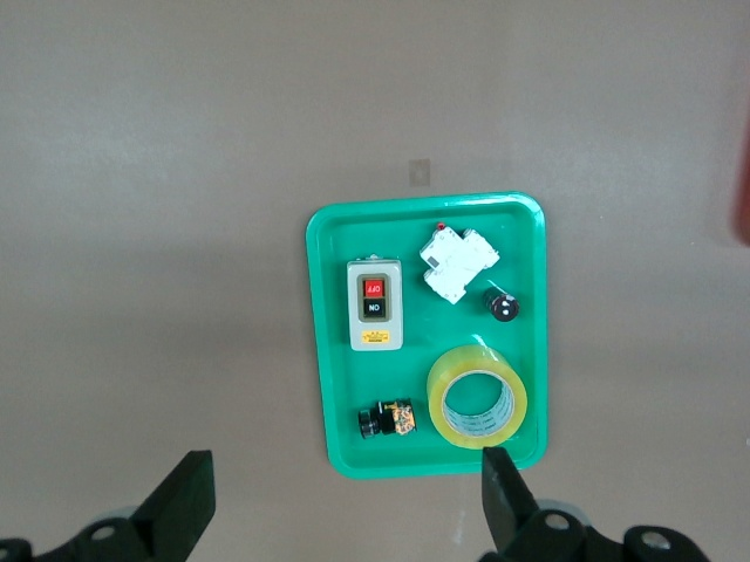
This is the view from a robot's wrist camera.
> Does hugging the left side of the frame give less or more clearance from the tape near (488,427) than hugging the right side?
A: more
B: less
A
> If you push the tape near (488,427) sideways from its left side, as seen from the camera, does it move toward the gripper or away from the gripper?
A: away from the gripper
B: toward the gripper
A
